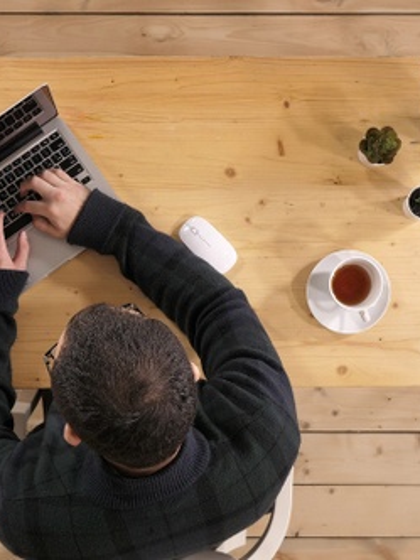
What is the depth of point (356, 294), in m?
1.321
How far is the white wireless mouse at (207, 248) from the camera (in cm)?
133.1
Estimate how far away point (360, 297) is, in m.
1.330
